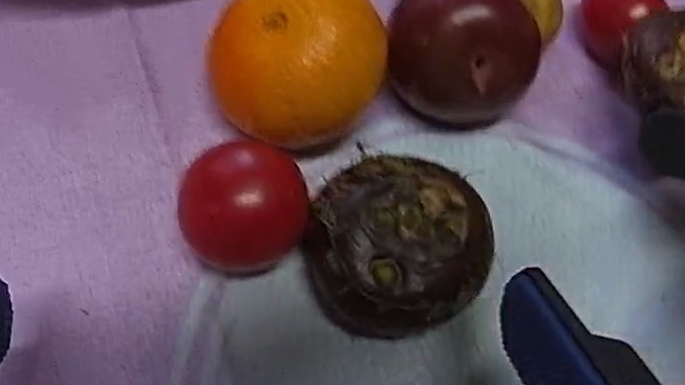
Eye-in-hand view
Going from the top of the image toward the bottom, which do you get to later: the red cherry tomato at x=242, y=207 or the dark plum?
Answer:
The red cherry tomato.
If this photo were turned upside down, which would then appear higher in it: the red cherry tomato at x=242, y=207 or the dark plum?
Answer:
The red cherry tomato.
To place a cup beside the red cherry tomato at x=242, y=207 on the side away from the dark plum, should it go left or right of the red cherry tomato at x=242, y=207 in the image?
Answer:
Left.
Measured horizontally, which is nearer the left border of the photo: the red cherry tomato at x=242, y=207 or the dark plum?
Answer:
The red cherry tomato.
